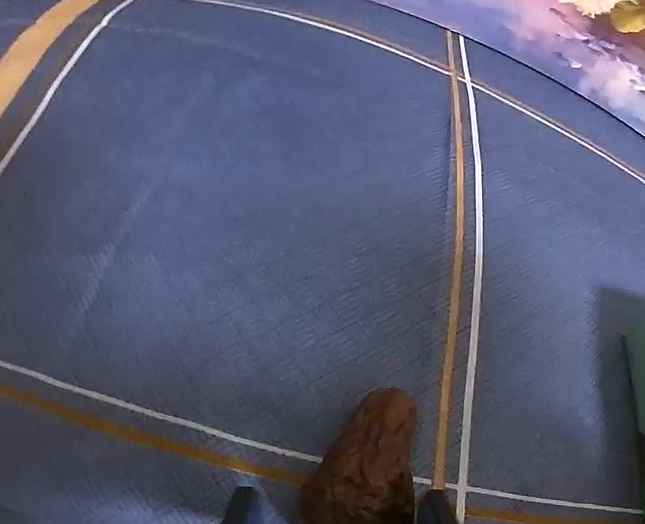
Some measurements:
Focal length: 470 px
The wrinkled brown fruit at x=360, y=489 and the spot at x=216, y=386: which of them is farther from the lens?
spot at x=216, y=386
Is the spot at x=228, y=81 nearer to the camera than the spot at x=260, y=273, or the other way round?
spot at x=260, y=273
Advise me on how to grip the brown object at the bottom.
Close gently around its sides.
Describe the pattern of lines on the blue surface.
White and orange-tan stripes run side by side and cross each other, dividing the blue into large panels.
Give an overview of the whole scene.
A blue surface with white and tan stripes fills most of the view, with a wrinkled brown object near the bottom between dark gripper tips. A pink and purple picture-like surface with something yellowish and cream on it shows at the top right, and part of a green object is at the right edge.
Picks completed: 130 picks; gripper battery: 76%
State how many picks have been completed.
130 picks
